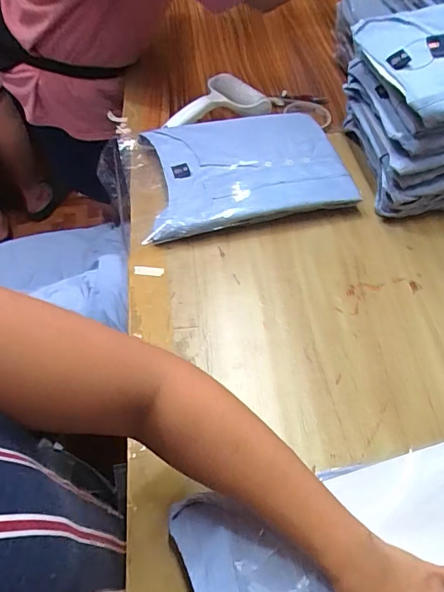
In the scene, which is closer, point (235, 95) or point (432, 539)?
point (432, 539)

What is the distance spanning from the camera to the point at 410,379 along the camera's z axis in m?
0.434

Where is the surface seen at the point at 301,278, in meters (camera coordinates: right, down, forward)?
(0.101, -0.022, 0.520)

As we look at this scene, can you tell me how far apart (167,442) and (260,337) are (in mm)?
204

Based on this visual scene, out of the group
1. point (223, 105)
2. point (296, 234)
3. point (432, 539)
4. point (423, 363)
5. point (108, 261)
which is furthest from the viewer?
point (223, 105)

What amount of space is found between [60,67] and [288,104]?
41.2 centimetres

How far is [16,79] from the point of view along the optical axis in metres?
0.848

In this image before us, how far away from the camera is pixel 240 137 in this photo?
0.634m

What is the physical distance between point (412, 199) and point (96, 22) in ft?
1.933

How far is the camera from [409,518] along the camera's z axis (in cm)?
33.6

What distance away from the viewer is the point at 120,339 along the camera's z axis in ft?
0.954

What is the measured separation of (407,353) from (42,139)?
89.3 cm

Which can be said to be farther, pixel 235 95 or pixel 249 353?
pixel 235 95

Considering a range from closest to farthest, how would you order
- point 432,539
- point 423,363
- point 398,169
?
point 432,539
point 423,363
point 398,169

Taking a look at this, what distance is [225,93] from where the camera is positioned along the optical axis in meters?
0.731

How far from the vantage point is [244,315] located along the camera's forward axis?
49.2 cm

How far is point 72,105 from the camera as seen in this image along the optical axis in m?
0.869

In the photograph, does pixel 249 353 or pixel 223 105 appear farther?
pixel 223 105

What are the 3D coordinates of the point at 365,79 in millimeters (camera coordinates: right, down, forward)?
(209, -313, 600)

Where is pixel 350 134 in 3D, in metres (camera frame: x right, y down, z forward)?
(0.221, -0.275, 0.708)

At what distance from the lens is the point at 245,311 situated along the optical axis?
0.495 m

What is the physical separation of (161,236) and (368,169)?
35.6 centimetres

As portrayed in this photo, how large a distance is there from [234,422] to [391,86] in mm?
455
